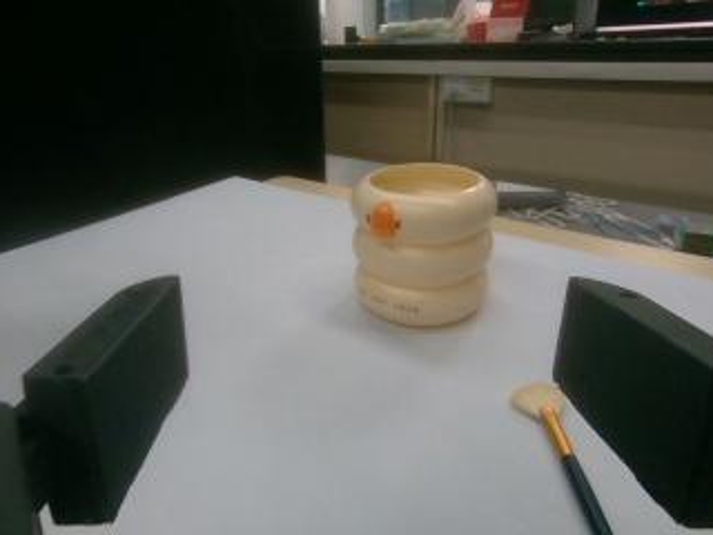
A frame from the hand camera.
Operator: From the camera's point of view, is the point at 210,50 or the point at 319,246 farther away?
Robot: the point at 210,50
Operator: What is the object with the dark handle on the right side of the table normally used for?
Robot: It is a brush, normally used for painting or applying something like makeup.
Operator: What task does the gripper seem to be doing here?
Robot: It seems to be getting ready to pick up one of the items on the table, perhaps to put the brush into the cup-like holder.
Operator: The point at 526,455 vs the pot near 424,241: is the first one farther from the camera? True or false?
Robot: false
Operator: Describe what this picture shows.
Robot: An open gripper with two dark jaws faces a white tabletop holding a cream ringed cup-like container with an orange beak and a small fan-shaped brush, with a cluttered desk in the background.
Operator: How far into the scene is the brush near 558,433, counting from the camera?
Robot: 255 millimeters
